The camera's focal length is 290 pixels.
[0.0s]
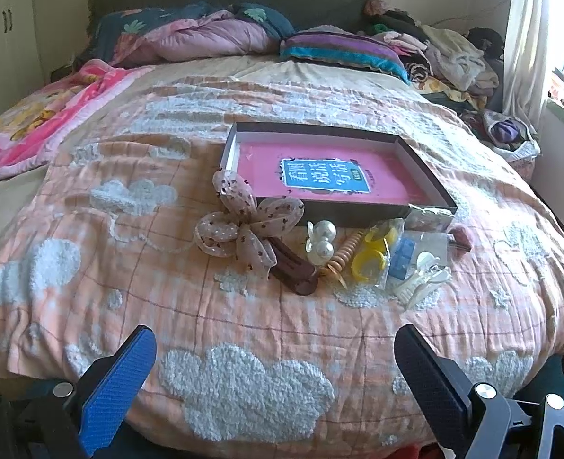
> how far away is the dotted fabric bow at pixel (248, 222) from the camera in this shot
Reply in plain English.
In this image, the depth of the dotted fabric bow at pixel (248, 222) is roughly 28.5 cm.
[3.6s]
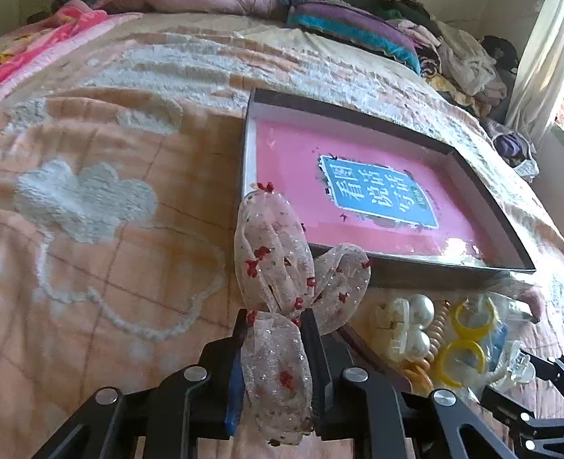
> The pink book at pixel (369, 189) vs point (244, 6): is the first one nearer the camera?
Yep
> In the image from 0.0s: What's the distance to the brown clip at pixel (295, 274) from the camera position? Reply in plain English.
The brown clip at pixel (295, 274) appears at a camera distance of 27.3 cm.
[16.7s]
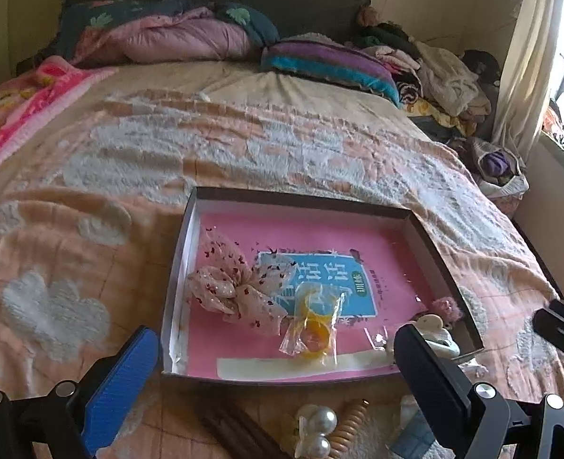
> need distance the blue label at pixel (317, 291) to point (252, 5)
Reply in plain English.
The actual distance between the blue label at pixel (317, 291) and point (252, 5) is close to 191.7 cm.
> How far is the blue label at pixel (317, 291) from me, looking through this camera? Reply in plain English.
The distance from the camera to the blue label at pixel (317, 291) is 27.7 cm.
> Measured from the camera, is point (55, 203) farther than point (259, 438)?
Yep
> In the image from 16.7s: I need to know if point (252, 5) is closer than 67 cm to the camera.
Nope
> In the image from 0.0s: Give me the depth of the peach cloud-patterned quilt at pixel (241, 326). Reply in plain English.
The picture puts the peach cloud-patterned quilt at pixel (241, 326) at a depth of 24.3 cm.
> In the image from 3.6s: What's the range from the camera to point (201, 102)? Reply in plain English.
The range from the camera to point (201, 102) is 32.2 cm.
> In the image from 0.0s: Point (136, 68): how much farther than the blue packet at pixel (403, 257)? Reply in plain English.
The range offset of point (136, 68) beyond the blue packet at pixel (403, 257) is 75.2 cm.
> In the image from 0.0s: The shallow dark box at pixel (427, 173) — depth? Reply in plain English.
The shallow dark box at pixel (427, 173) is at a depth of 40.5 cm.
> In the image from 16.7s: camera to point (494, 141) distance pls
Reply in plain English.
The depth of point (494, 141) is 141.0 cm.
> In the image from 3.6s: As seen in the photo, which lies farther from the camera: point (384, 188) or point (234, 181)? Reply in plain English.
Of point (384, 188) and point (234, 181), the one farther from the camera is point (384, 188).
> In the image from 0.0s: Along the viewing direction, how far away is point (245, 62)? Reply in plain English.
Point (245, 62) is at a depth of 111.6 cm.
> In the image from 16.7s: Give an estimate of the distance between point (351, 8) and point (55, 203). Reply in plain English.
The estimated distance from point (55, 203) to point (351, 8) is 206.8 cm.
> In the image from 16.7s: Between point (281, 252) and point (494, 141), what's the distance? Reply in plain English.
The vector from point (281, 252) to point (494, 141) has a length of 181.3 cm.
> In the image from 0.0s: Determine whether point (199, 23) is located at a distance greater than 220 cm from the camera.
Nope
